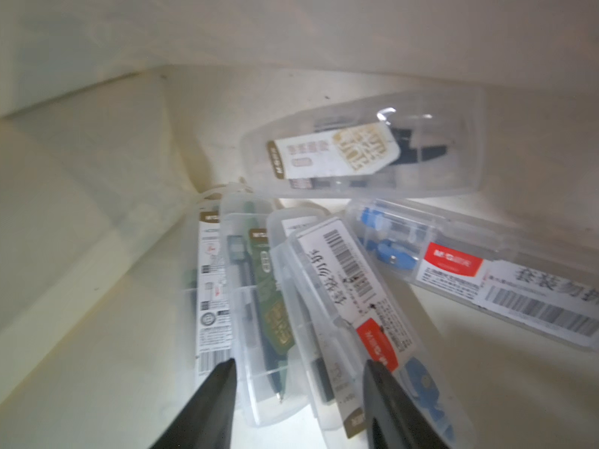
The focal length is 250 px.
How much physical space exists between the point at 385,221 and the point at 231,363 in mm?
113

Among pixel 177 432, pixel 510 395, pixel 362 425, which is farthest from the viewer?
pixel 510 395

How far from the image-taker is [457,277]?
144 millimetres

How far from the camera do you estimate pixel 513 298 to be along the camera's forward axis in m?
0.14

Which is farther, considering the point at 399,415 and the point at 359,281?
the point at 359,281

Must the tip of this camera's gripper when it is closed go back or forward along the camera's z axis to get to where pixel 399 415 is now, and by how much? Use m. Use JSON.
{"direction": "back", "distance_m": 0.028}

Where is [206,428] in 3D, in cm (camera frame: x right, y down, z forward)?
(-2.5, 5.1, 6.6)

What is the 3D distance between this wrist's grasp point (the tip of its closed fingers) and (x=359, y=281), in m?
0.07

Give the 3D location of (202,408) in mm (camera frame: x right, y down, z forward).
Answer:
(-27, 47, 68)

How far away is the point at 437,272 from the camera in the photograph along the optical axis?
149 millimetres

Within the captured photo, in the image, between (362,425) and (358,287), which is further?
(358,287)

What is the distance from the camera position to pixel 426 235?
14.8 centimetres

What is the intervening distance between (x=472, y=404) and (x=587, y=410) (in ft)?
0.17

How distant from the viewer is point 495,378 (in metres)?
0.14

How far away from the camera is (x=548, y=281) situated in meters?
0.13

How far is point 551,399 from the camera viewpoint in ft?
0.43

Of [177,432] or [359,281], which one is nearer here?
[177,432]

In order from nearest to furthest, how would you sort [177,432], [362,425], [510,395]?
1. [177,432]
2. [362,425]
3. [510,395]

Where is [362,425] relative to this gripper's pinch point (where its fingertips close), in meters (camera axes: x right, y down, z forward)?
(0.029, 0.033, 0.019)

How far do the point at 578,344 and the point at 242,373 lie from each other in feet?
0.59

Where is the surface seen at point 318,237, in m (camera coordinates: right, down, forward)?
(0.011, 0.008, 0.150)

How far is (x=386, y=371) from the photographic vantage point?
85mm

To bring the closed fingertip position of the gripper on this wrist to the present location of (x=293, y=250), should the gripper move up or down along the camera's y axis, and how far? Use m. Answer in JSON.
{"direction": "up", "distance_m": 0.039}

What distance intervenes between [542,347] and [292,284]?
14.0cm

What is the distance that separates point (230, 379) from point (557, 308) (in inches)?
6.43

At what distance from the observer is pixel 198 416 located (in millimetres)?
65
